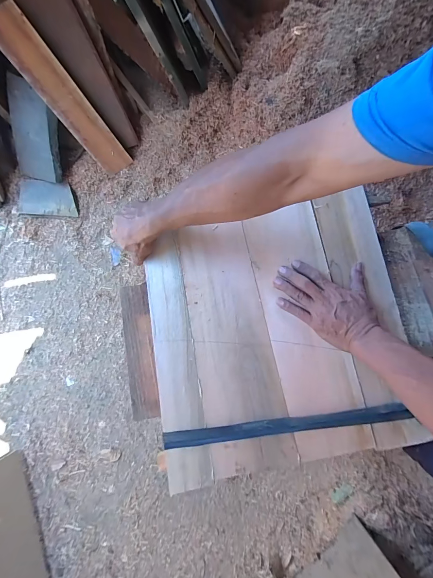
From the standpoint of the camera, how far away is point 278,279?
48.5 cm

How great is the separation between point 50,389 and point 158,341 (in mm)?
748

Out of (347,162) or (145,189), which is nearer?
(347,162)

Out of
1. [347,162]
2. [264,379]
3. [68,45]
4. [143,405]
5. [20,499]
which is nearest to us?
[347,162]

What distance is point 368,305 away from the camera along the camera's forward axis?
44.2 cm

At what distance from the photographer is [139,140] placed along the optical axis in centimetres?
104.7

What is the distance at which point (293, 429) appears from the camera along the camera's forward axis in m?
0.46

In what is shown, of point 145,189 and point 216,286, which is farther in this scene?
point 145,189

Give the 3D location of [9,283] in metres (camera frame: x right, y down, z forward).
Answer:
(-0.760, -0.030, 1.062)

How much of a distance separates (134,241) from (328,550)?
3.569ft

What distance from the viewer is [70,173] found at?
3.418ft

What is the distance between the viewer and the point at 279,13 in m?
0.84

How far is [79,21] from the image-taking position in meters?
0.76

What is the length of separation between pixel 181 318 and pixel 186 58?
0.80 metres

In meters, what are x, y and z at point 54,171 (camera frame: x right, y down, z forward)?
(-0.594, -0.441, 1.007)

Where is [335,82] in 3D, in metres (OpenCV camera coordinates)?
(0.352, -0.613, 0.769)

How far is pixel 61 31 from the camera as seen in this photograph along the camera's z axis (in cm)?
76.4

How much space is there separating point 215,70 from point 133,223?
80.1 cm

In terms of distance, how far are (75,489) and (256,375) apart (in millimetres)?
873

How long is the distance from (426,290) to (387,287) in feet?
0.37

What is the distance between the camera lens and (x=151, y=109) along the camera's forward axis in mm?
1016

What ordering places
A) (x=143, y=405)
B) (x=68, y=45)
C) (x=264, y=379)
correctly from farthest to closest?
1. (x=68, y=45)
2. (x=143, y=405)
3. (x=264, y=379)

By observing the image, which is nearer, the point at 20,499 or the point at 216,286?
the point at 216,286
